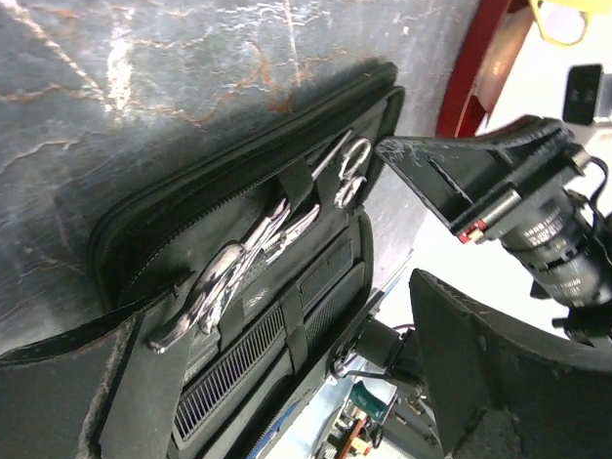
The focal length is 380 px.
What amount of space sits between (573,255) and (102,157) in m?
0.307

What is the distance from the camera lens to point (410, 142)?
10.62 inches

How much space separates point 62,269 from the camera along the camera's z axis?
0.111 meters

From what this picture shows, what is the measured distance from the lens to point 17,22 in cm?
7.7

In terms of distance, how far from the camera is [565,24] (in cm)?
43.0

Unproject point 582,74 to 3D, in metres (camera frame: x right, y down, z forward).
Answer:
(0.195, -0.109, 0.266)

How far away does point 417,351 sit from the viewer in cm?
54.8

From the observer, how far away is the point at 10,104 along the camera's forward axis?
3.22 inches

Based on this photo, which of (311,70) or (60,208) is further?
(311,70)

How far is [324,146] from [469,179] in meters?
0.133

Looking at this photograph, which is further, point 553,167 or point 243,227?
point 553,167

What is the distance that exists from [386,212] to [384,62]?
222 millimetres

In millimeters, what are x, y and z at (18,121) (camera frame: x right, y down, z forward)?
(-64, -24, 84)

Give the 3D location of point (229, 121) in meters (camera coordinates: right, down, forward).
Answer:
(-0.029, -0.041, 0.144)

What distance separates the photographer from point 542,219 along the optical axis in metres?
0.267

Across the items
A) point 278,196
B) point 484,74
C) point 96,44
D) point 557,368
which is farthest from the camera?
point 484,74

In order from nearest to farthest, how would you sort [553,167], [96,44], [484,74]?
[96,44] → [553,167] → [484,74]

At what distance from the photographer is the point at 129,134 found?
0.361 feet

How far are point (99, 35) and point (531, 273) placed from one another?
32.5cm

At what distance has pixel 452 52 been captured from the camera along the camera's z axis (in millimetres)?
377

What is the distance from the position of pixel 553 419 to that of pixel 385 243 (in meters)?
0.466

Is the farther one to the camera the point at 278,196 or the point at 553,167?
the point at 553,167

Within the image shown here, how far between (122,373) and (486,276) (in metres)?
0.823
